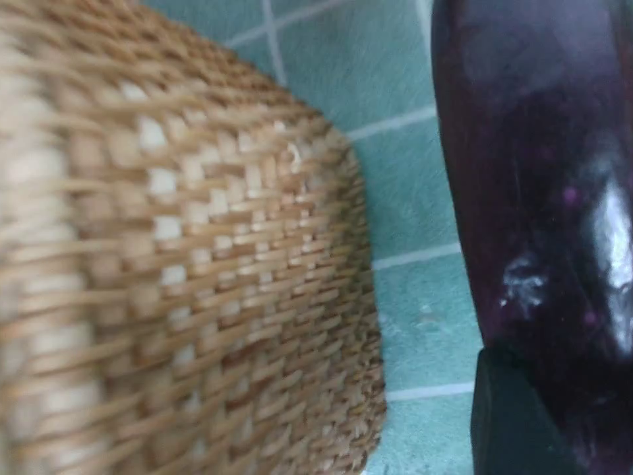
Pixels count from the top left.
| sensor-to-long dark purple eggplant at <553, 198> distance | 9.6 centimetres |
| depth diff the surface at <321, 24> - the surface at <546, 441> | 10.7 centimetres |
| farther target (the surface at <378, 72>, the surface at <536, 58>) | The surface at <378, 72> |
| the long dark purple eggplant at <553, 198> / the surface at <524, 381> distance | 3.1 centimetres |
